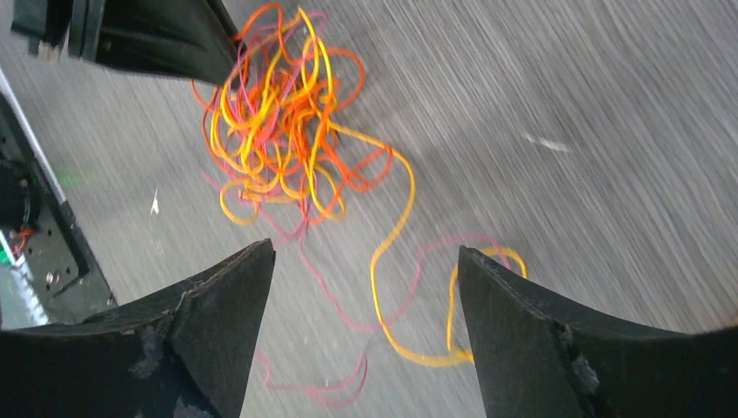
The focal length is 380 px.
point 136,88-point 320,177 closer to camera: Point 320,177.
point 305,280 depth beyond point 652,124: 8.6 cm.
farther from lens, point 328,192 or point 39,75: Point 39,75.
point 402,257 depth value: 23.6 cm.
